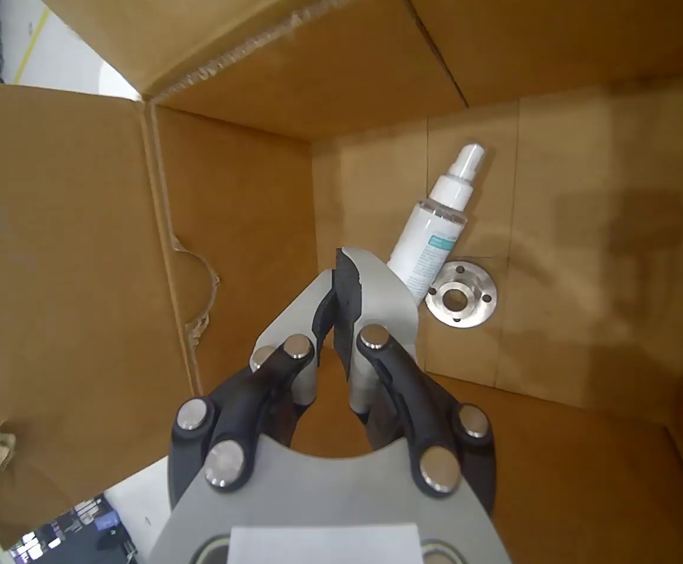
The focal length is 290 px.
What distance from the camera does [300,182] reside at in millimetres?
269

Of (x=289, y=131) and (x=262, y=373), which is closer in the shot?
(x=262, y=373)

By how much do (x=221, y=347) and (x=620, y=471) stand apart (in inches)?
10.54

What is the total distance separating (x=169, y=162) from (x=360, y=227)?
6.33 inches

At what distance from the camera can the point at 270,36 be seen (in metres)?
0.110

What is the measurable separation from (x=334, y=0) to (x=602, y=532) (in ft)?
0.862

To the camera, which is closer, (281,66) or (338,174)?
(281,66)

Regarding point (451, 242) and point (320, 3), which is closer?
point (320, 3)

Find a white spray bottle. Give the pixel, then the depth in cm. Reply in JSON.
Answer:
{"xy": [433, 236], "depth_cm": 19.7}

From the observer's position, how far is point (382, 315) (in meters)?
0.095

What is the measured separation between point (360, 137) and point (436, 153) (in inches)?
2.76

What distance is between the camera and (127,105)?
0.141 m

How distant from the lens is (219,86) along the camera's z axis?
0.145 metres

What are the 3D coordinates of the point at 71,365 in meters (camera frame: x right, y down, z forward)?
(-0.140, 0.044, 0.140)

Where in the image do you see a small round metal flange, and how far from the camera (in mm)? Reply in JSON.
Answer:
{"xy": [462, 301], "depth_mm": 226}

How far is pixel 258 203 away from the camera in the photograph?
0.225 m

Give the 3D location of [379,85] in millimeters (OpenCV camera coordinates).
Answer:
(20, -111, 156)

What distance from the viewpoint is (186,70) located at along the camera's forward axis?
0.433ft

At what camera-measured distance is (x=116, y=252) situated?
149mm
